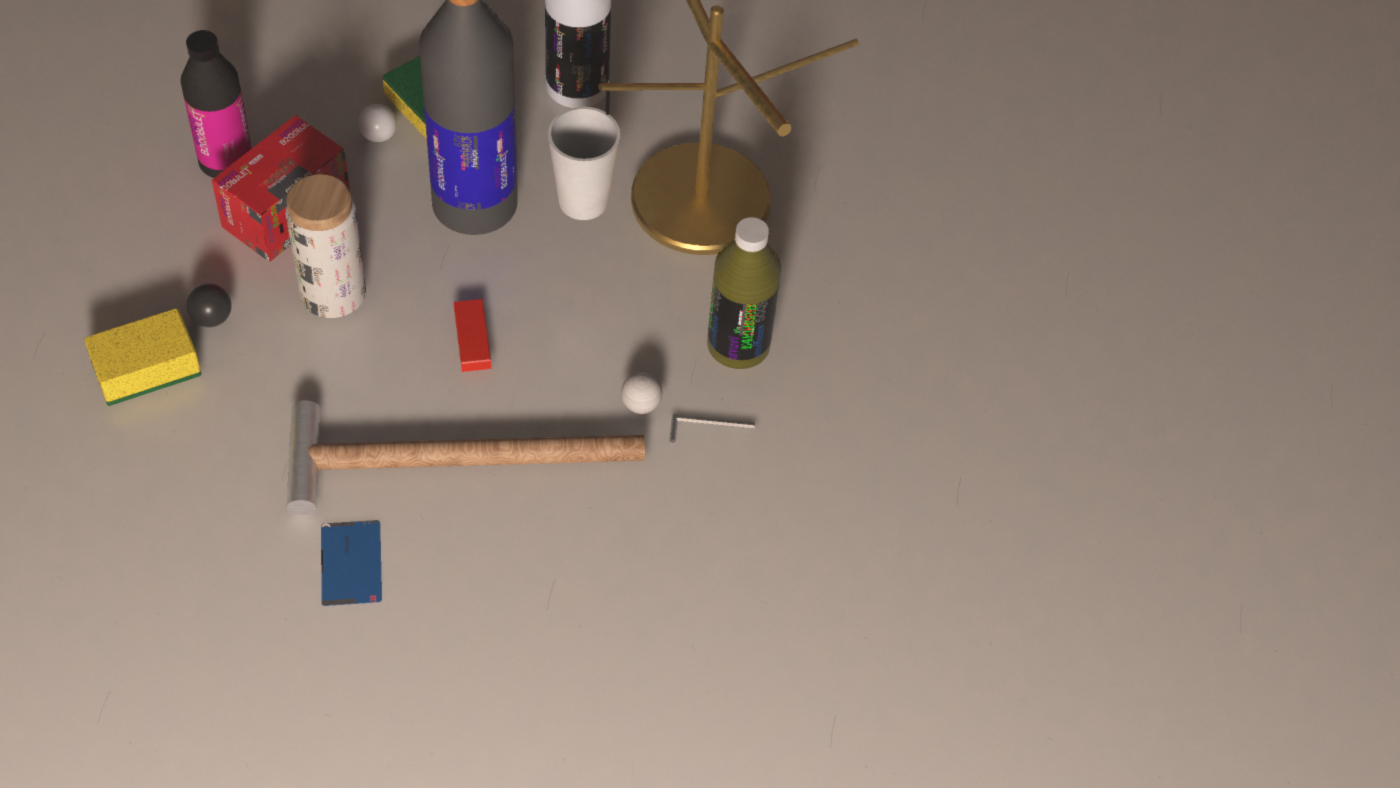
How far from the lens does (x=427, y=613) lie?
185.6cm

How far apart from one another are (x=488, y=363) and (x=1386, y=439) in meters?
0.881

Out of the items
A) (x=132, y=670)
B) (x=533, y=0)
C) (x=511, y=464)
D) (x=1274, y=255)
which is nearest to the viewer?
(x=132, y=670)

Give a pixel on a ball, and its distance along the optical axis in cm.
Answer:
(641, 393), 196.0 cm

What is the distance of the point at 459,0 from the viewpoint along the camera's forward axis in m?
1.870

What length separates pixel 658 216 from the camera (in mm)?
2112

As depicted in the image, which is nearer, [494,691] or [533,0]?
[494,691]

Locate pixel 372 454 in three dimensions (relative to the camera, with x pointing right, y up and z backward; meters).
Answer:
(-0.304, -0.056, -1.919)

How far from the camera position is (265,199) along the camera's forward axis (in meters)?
2.018

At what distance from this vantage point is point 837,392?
2017 mm

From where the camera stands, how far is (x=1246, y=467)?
1994 mm

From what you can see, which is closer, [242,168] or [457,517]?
[457,517]

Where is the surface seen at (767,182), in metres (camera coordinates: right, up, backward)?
(0.070, 0.220, -2.149)

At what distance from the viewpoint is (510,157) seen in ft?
6.698

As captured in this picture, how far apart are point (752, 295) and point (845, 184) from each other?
29.1cm

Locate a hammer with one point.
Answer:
(432,453)

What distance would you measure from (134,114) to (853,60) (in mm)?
773

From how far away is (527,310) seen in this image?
205.3 cm

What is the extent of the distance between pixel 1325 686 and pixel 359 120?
1.106 m
